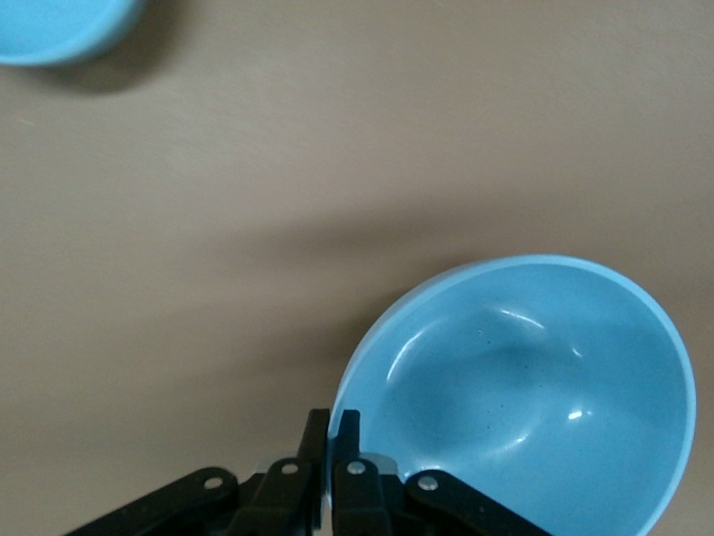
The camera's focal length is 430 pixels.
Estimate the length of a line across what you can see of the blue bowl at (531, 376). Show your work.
Actual span ≈ 11.6 cm
Opposite edges: (374, 325), (691, 442)
Apparent span = sqrt((691 - 374)^2 + (442 - 325)^2) = 338 px
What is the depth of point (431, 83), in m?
0.286
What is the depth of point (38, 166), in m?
0.269
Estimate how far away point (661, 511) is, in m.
0.151
